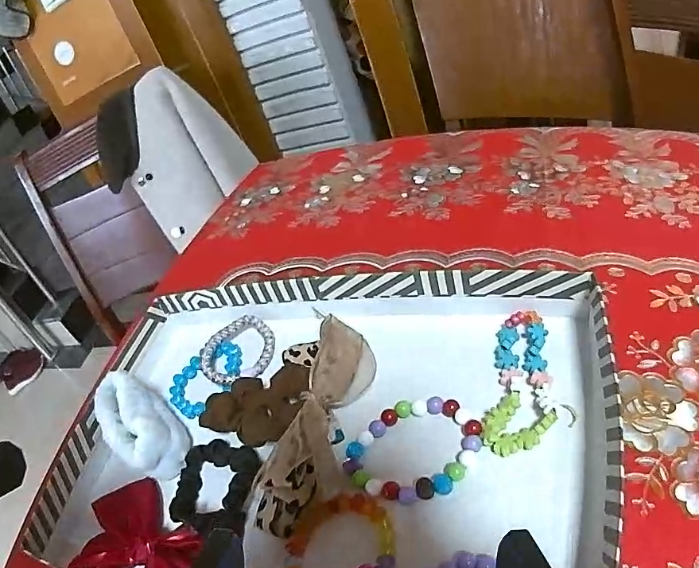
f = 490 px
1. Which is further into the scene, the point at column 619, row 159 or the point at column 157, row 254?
The point at column 157, row 254
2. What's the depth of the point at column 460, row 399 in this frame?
~10 in
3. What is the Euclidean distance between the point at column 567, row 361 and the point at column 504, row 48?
~30 in
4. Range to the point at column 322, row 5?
~40 in
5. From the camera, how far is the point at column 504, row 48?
~33 in
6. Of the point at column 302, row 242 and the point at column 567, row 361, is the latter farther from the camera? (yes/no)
No
